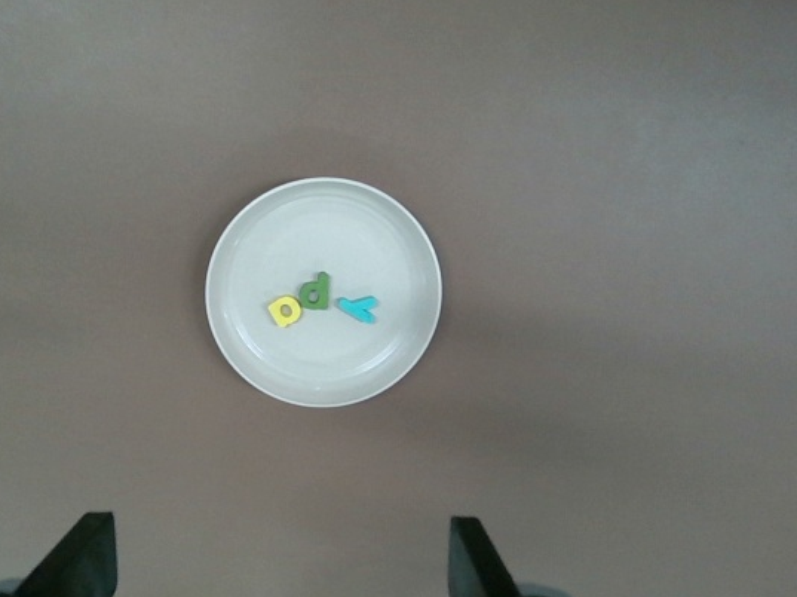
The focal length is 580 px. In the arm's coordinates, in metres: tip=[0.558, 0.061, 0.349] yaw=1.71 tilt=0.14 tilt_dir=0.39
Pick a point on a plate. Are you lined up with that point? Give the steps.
Plate: at (316, 236)
Going straight down, the gripper lands at: (294, 289)
Gap right in the picture: about 0.020 m
Gap up in the picture: about 0.046 m
Picture right, in the arm's axes = (cos(yaw), sin(yaw)) = (cos(1.71), sin(1.71)) = (-0.139, 0.990)
Picture up, in the arm's axes = (-sin(yaw), cos(yaw)) = (-0.990, -0.139)
Move = gap right * picture right + gap up * picture up = 0.020 * (-0.139, 0.990) + 0.046 * (-0.990, -0.139) = (-0.048, 0.013) m
Goal = tip + move = (0.558, 0.061) + (-0.048, 0.013) = (0.510, 0.074) m
Length of the move = sqrt((-0.048)^2 + 0.013^2) = 0.050 m
Lined up (within 0.02 m)? 0.050 >= 0.02, so no
